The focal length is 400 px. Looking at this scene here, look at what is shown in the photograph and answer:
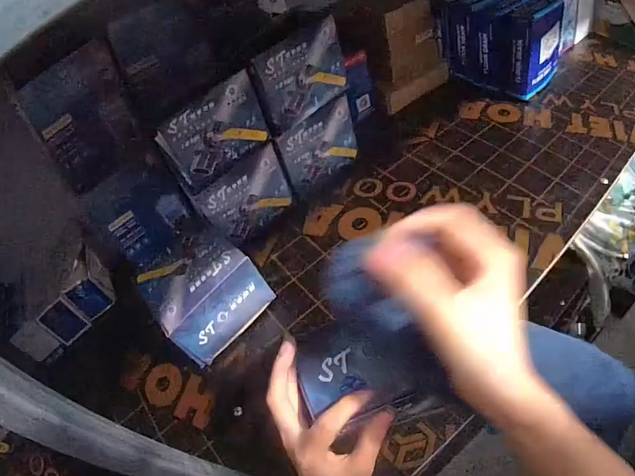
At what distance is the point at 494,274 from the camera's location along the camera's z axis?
0.20 metres

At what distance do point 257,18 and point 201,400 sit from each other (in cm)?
47.2

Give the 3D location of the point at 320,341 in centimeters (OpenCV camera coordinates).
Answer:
(0.1, 6.7, 25.3)

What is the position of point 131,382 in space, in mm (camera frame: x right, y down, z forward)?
(-253, 186, 470)

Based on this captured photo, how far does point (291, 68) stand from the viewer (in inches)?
17.60

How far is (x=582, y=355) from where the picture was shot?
0.745ft

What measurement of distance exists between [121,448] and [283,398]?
0.12m

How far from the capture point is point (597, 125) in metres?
0.53

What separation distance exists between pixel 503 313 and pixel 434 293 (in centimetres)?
4.0

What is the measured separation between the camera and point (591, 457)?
0.585 feet

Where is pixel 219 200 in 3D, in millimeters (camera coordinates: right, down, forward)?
(-124, -46, 493)

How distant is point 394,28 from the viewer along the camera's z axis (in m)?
0.63

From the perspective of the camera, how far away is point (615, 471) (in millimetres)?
175

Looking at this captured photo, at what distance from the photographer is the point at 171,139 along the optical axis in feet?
1.38

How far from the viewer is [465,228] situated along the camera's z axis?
0.670ft
